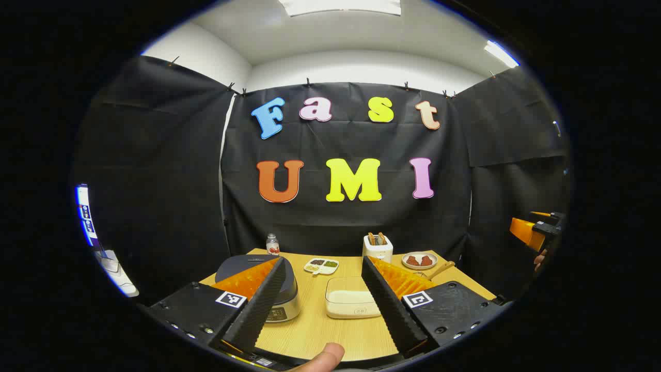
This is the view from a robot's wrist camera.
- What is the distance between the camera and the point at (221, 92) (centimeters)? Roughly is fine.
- Maybe 82 cm.
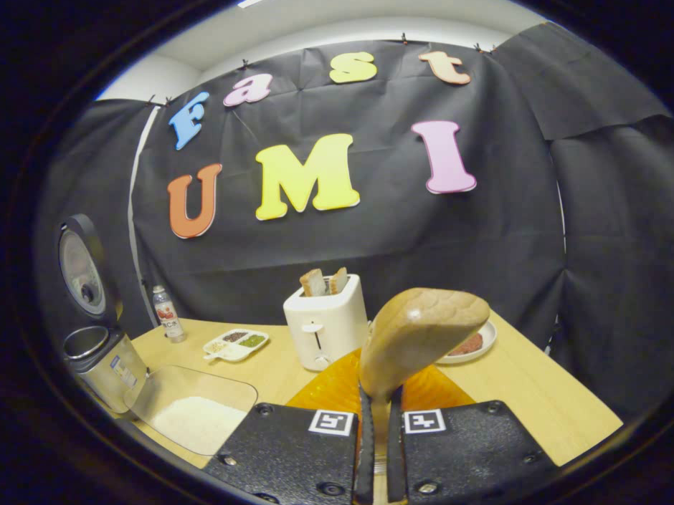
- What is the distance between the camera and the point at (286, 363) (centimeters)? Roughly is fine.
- Maybe 44 cm.
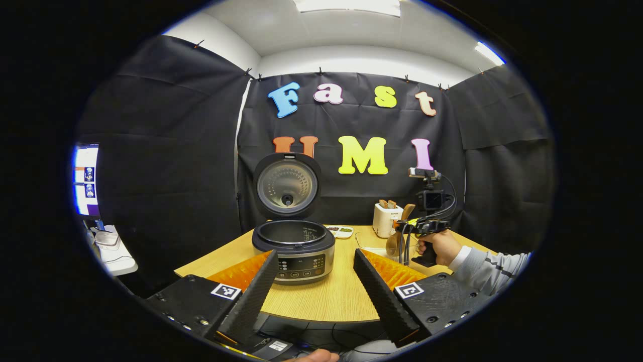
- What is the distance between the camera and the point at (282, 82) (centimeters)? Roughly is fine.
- Maybe 105 cm.
